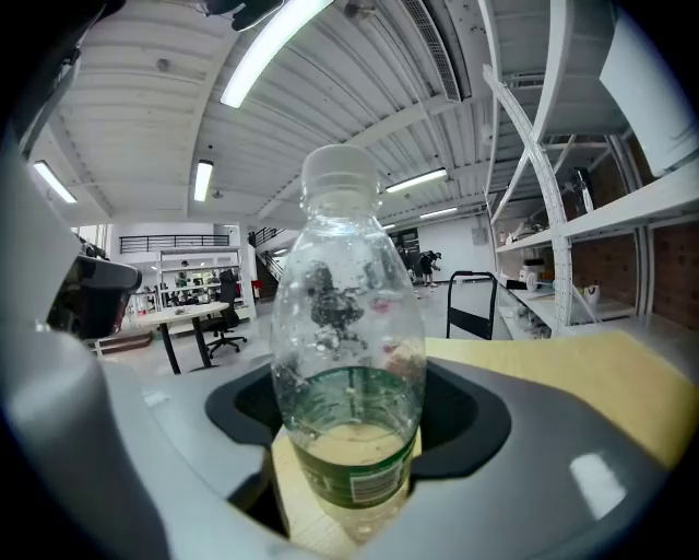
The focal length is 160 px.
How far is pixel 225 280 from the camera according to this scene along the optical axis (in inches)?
85.15

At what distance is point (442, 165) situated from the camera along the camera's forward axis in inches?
106.61

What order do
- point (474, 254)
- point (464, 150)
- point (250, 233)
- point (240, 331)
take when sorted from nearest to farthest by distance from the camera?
point (464, 150)
point (240, 331)
point (474, 254)
point (250, 233)

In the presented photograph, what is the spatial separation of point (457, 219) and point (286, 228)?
5679 millimetres

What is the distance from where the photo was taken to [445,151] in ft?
7.500

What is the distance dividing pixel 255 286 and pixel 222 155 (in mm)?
3930

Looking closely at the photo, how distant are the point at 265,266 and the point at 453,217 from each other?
6862 millimetres

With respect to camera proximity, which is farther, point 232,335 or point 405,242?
point 405,242

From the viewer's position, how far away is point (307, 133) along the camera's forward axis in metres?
1.785

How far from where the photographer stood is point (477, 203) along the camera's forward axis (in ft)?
13.778

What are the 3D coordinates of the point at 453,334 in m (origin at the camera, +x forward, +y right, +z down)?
(1.897, 1.286, 0.753)

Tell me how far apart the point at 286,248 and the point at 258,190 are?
2571mm

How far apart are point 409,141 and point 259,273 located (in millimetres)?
5867

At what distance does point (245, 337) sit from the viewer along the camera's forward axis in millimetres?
2475

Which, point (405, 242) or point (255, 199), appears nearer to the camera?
point (255, 199)

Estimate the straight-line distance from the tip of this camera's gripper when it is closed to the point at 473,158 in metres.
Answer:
4.018

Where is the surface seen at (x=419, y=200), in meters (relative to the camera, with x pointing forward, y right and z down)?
(4.387, 1.893, -2.210)

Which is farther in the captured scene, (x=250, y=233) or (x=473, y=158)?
(x=250, y=233)

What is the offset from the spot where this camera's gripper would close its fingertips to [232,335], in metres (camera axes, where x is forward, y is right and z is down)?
(2.450, -2.284, 1.043)

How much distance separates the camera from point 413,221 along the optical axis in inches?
202.57

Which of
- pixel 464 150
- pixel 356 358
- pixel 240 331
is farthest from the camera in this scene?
pixel 240 331

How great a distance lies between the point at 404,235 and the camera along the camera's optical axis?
17.270 ft

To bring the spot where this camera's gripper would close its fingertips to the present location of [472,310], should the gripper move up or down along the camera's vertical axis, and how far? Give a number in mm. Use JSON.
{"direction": "down", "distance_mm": 546}

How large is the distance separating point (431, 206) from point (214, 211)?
20.301 feet

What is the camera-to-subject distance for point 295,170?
2.583 metres

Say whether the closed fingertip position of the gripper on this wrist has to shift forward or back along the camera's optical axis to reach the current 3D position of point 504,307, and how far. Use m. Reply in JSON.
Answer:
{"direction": "forward", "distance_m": 1.798}

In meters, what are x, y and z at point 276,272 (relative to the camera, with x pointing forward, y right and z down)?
(5.484, -2.759, -0.124)
